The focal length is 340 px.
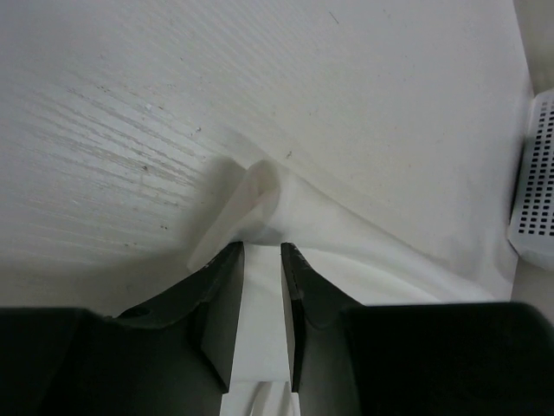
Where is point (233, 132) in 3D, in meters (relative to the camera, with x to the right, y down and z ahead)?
(-0.017, -0.037, 0.153)

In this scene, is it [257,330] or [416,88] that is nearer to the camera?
[257,330]

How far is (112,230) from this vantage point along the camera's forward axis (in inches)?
4.78

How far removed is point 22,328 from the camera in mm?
33

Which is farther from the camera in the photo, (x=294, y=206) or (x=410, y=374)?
(x=294, y=206)

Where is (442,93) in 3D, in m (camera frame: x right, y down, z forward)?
(0.162, -0.112, 0.315)

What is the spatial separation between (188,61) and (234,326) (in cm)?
10.7

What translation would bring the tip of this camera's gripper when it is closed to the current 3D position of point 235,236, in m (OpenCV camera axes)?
(-0.011, -0.006, 0.006)

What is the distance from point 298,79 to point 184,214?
0.313 feet

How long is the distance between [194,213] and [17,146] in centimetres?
6.5

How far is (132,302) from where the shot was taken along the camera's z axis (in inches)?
5.08

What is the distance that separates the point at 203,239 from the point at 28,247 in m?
0.064

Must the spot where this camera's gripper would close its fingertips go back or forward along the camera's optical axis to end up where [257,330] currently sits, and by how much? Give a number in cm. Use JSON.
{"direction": "forward", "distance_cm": 2.8}

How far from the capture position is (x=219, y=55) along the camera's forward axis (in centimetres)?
14.4

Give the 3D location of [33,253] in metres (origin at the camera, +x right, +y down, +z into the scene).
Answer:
(-0.075, 0.013, 0.105)

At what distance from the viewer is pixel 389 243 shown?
0.854 feet

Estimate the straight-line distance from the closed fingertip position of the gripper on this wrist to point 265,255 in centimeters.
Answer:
2.6

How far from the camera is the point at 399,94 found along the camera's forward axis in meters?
0.256

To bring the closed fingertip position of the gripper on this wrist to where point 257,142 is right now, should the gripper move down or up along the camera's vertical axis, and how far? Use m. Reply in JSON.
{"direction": "up", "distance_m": 0.051}

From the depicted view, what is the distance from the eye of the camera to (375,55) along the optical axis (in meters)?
0.227

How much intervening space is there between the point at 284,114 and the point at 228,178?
4.8 centimetres

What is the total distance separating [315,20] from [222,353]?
0.566ft

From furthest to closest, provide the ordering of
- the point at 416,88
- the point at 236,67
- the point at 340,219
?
the point at 416,88, the point at 340,219, the point at 236,67

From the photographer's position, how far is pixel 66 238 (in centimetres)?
11.1

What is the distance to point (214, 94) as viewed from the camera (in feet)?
0.472

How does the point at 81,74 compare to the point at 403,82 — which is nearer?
the point at 81,74

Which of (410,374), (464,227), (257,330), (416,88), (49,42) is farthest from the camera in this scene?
(464,227)
